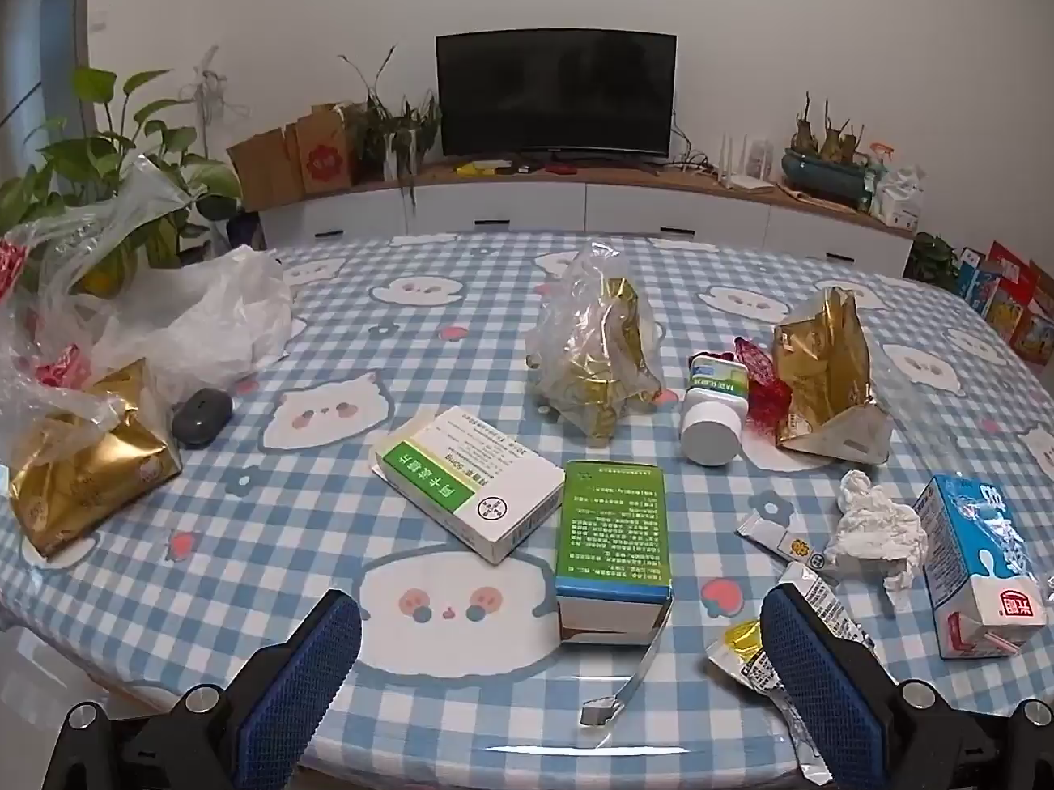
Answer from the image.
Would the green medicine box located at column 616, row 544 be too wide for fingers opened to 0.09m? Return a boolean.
false
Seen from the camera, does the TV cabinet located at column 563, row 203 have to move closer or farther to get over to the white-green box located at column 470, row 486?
closer
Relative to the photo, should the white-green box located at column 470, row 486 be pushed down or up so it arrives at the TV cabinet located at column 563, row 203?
up
